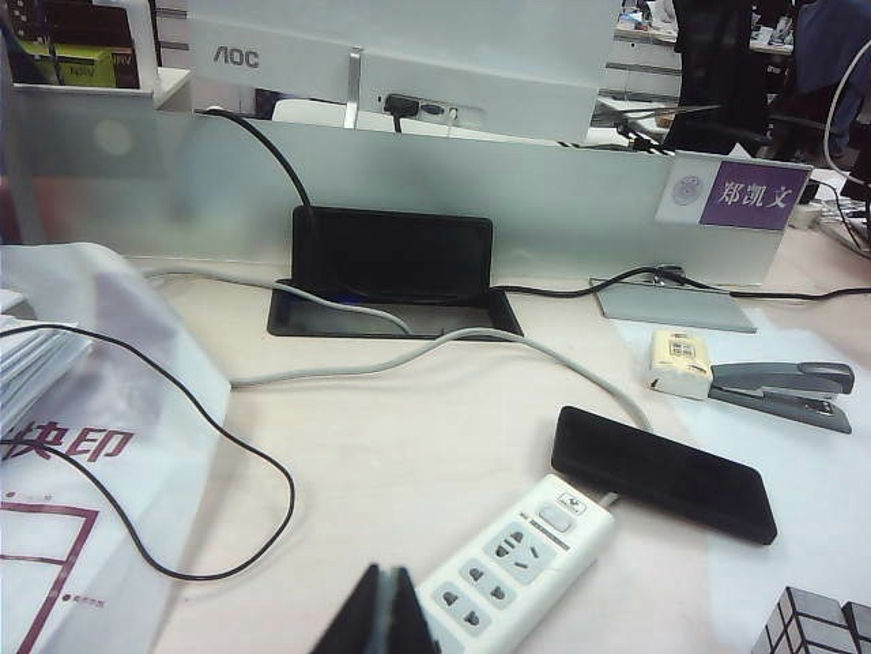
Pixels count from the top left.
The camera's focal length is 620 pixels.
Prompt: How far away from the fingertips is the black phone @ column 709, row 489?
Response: 445 mm.

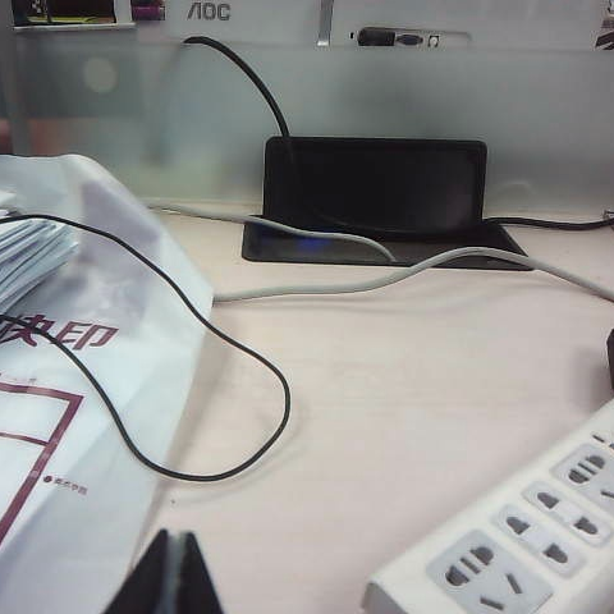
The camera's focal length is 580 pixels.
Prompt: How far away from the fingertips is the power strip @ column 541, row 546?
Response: 198 mm.

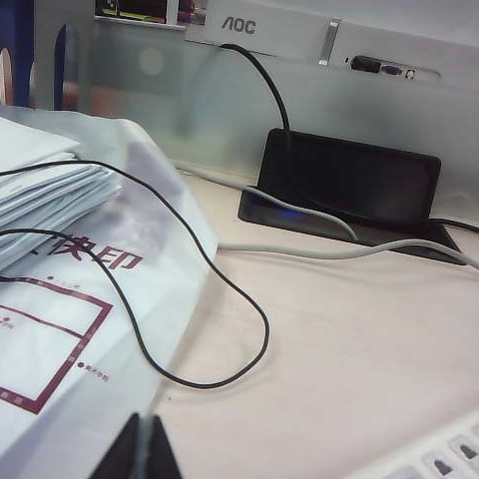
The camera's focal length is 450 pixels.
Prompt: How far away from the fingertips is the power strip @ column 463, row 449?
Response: 233 mm.

